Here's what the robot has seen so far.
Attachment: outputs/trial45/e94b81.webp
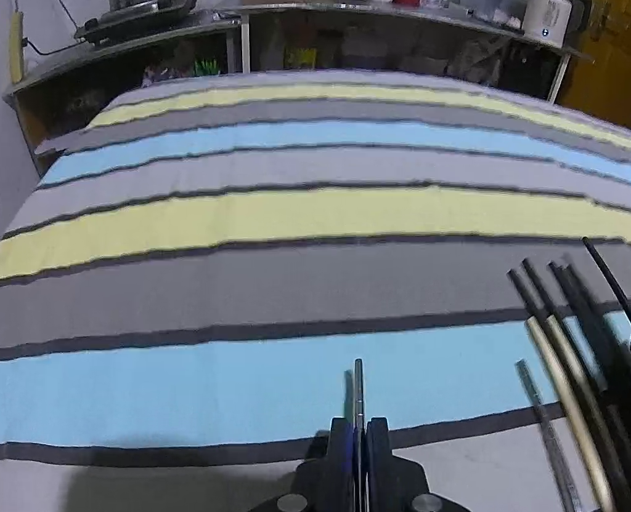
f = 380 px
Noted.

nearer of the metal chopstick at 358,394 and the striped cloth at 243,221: metal chopstick
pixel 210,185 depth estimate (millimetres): 230
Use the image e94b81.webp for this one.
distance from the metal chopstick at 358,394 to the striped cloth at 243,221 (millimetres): 116
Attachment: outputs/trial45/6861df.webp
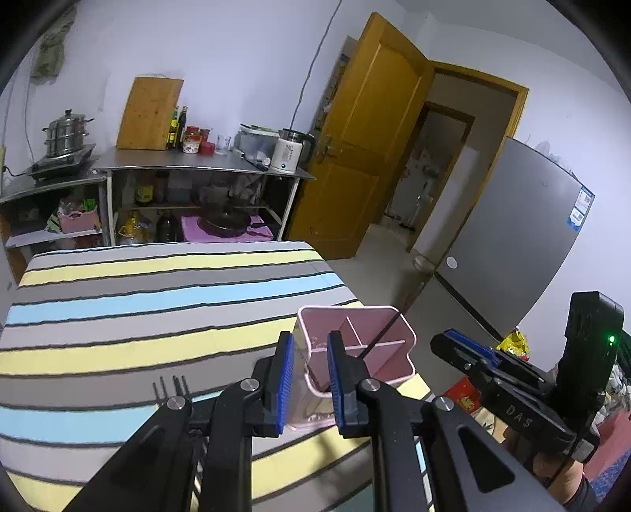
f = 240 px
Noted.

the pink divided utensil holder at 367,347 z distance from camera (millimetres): 270
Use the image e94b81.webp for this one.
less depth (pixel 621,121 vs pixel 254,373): pixel 254,373
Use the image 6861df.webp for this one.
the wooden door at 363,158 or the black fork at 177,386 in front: black fork
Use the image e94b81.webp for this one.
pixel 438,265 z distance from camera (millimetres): 182
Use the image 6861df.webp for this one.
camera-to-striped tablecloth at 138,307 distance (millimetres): 326
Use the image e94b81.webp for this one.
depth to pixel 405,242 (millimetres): 194
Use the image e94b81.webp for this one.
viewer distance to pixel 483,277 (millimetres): 177
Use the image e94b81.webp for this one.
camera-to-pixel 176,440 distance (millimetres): 120
